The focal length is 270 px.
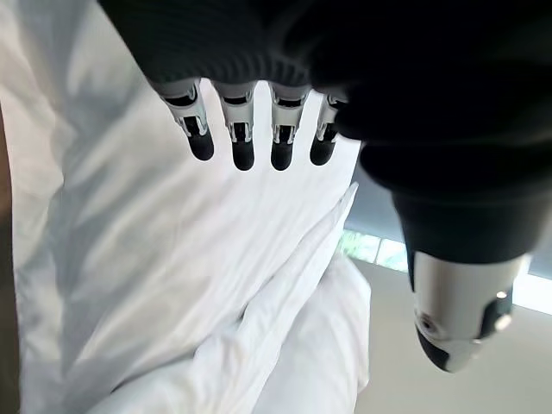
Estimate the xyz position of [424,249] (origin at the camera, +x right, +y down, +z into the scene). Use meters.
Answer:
(0.039, 0.007, 0.074)

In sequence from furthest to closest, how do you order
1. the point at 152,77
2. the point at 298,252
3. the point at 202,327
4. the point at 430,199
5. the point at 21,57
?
the point at 298,252 → the point at 202,327 → the point at 21,57 → the point at 152,77 → the point at 430,199

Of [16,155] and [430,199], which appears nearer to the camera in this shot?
[430,199]

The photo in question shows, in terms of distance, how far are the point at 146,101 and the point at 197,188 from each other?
0.276ft

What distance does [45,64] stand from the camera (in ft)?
0.580

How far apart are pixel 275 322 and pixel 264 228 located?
0.203 meters

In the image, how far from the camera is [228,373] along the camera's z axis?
14.84 inches

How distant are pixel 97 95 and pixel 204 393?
32.9 cm

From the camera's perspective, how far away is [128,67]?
19.6cm

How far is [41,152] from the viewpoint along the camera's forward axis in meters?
0.190

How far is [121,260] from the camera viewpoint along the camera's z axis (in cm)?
23.9

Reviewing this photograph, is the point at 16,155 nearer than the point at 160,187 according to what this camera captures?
Yes

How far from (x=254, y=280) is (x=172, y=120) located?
0.314 metres

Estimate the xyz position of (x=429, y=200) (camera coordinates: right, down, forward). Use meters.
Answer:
(0.034, -0.005, 0.063)

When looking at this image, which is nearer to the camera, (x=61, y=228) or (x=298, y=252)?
(x=61, y=228)

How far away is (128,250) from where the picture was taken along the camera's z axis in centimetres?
24.1

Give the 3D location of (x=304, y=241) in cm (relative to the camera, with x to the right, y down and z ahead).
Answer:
(6.1, 5.3, 73.9)

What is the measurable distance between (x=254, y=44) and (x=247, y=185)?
0.279 m

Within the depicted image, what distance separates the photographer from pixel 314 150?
6.66 inches

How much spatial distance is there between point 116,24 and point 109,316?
250 millimetres

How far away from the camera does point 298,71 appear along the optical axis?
0.072 metres

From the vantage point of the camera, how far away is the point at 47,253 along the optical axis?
204mm

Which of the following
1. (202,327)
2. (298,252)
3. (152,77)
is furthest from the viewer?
(298,252)
